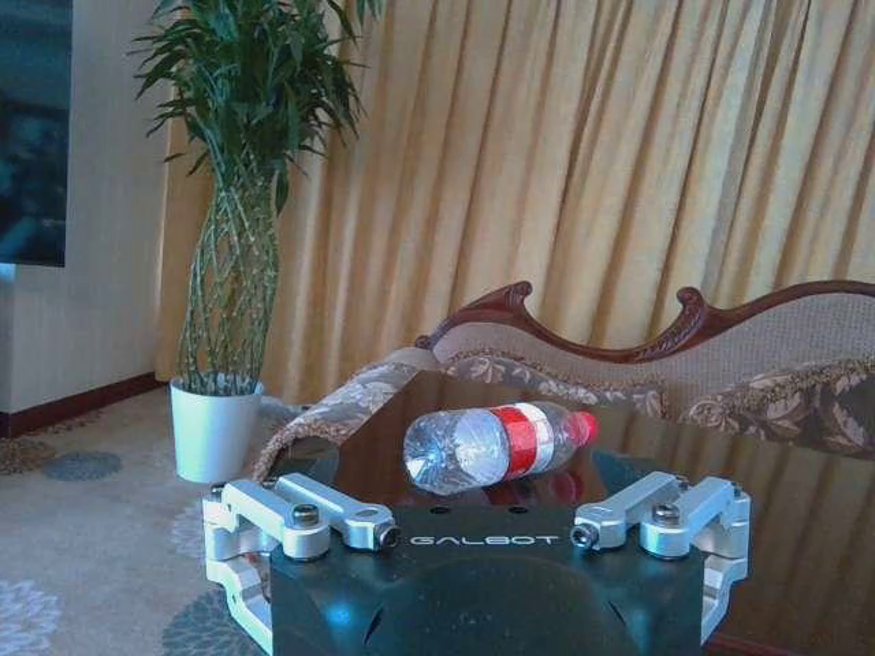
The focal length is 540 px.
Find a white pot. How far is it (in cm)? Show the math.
Position in the image: (213, 427)
Edge pixels: (174, 429), (252, 433)
Apparent span = √((252 − 174)² + (433 − 429)²) = 78 px
Actual span ≈ 26.7 cm
Depth = focal length × actual span / apparent span = 540 × 26.7 / 78 = 184.8 cm
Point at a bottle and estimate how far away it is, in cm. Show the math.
Position in the image: (457, 450)
Edge pixels: (492, 408), (509, 478)
Apparent span = √((509 − 492)² + (478 − 408)²) = 72 px
Actual span ≈ 5.8 cm
Depth = focal length × actual span / apparent span = 540 × 5.8 / 72 = 43.5 cm
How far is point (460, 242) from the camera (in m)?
2.41
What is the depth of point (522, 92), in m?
2.29
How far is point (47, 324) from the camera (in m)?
2.10
